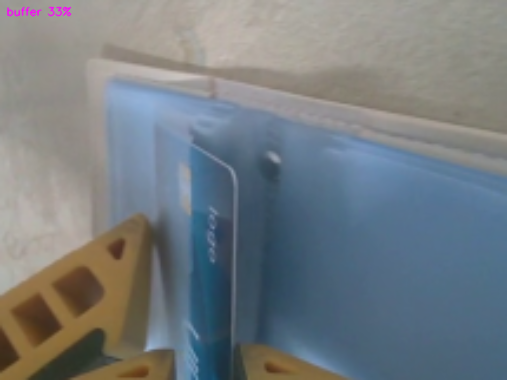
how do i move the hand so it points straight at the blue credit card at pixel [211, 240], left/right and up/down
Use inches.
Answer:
Right: 0.0 in / up: 0.7 in.
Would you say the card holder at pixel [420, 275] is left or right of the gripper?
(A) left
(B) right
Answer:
B
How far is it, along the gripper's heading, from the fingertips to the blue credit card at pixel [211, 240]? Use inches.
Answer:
0.8 in.
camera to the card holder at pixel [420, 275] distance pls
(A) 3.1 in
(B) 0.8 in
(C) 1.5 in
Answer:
A
